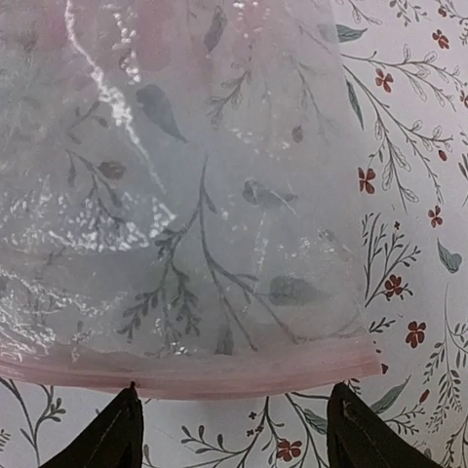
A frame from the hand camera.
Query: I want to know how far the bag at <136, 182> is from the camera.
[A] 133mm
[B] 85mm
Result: A
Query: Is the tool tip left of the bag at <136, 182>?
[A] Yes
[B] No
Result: B
